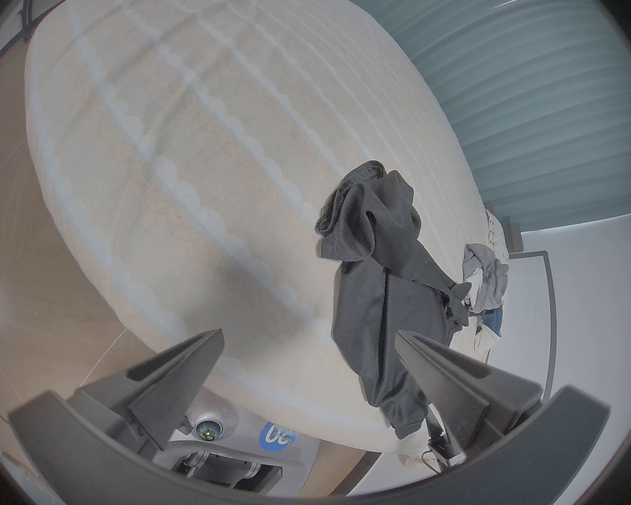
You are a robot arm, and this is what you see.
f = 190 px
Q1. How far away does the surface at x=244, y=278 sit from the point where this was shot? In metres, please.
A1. About 0.141 meters

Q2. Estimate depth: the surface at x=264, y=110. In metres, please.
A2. About 0.162 meters

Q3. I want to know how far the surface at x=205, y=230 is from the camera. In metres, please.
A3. About 0.126 meters

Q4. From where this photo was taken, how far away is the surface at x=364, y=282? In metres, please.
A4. About 0.190 meters

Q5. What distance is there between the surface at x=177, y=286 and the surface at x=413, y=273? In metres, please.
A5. About 0.287 meters

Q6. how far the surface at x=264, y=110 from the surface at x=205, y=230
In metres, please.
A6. About 0.141 meters

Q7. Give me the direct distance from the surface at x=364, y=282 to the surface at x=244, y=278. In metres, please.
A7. About 0.118 meters

